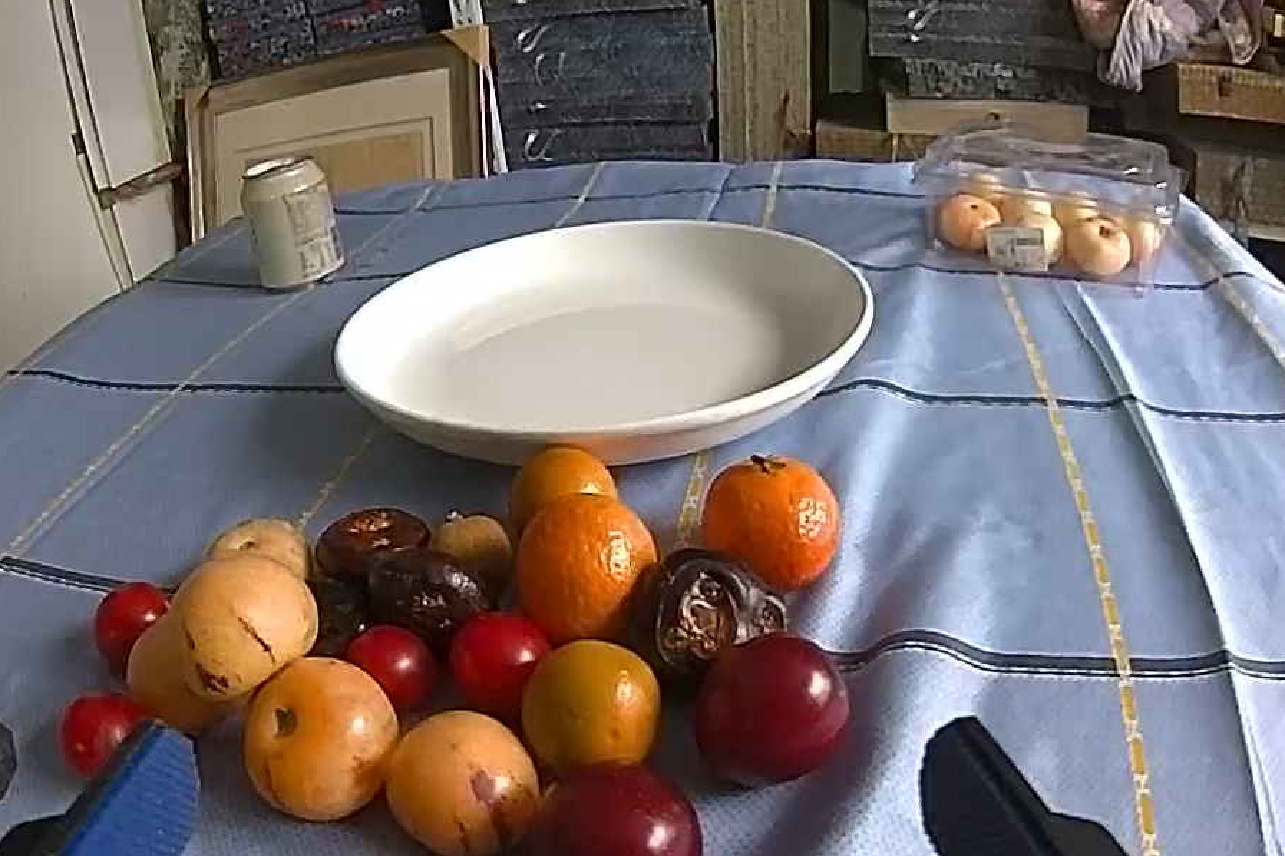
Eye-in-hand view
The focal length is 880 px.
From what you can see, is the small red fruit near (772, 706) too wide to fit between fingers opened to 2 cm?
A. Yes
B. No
A
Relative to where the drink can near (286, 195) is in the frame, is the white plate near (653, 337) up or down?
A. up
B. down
B
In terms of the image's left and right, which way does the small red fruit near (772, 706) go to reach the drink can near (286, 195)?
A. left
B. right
A
